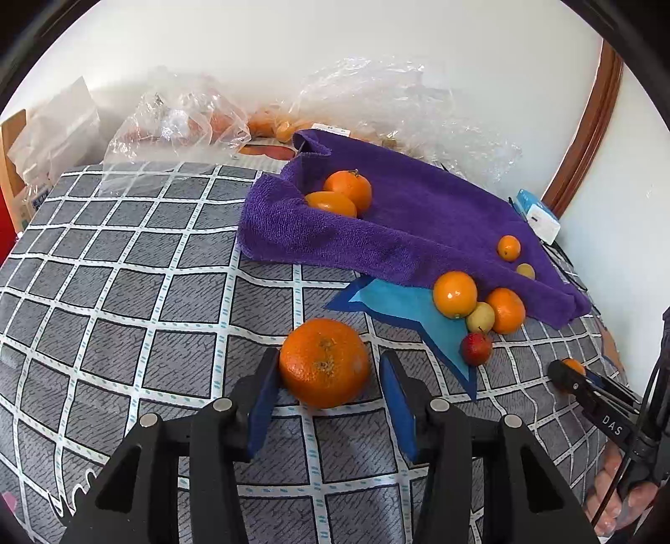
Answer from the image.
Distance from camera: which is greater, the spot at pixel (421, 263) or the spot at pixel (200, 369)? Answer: the spot at pixel (421, 263)
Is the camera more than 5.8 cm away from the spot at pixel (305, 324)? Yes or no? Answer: yes
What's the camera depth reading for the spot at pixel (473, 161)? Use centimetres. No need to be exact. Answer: around 38 cm
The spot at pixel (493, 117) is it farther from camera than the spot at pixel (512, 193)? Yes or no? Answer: no
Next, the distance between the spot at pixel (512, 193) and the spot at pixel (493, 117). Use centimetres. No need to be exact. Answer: around 21 cm
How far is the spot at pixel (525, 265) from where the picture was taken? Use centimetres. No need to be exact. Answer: around 22 cm
